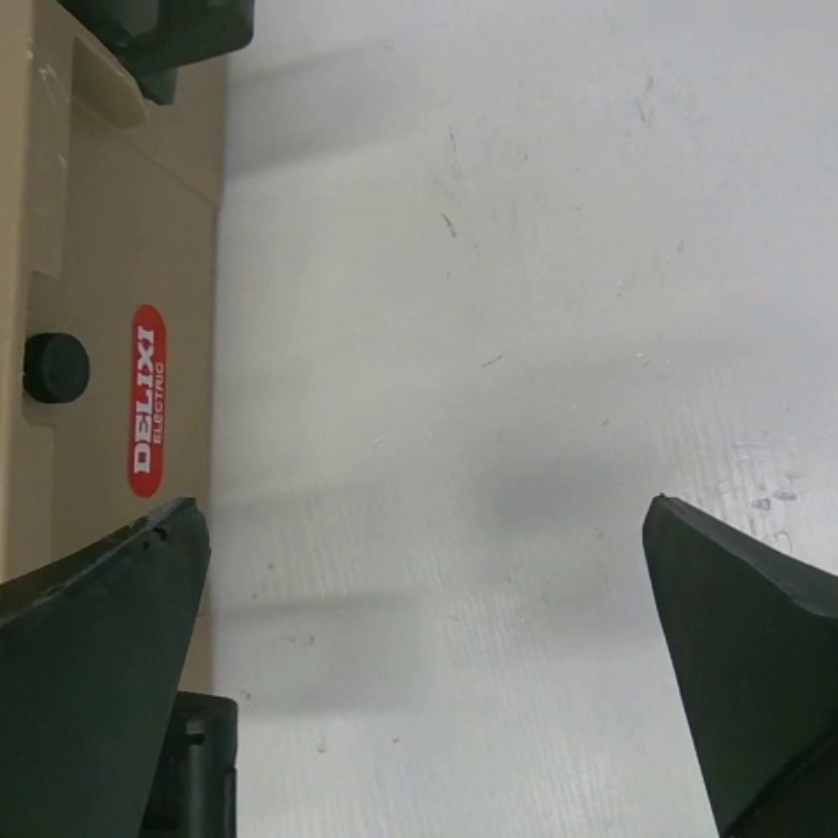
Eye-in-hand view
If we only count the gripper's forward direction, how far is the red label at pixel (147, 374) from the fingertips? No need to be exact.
Around 13 centimetres
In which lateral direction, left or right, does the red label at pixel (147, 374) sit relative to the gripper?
Left
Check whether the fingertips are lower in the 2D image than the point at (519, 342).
Yes
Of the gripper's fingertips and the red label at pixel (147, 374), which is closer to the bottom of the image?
The gripper's fingertips
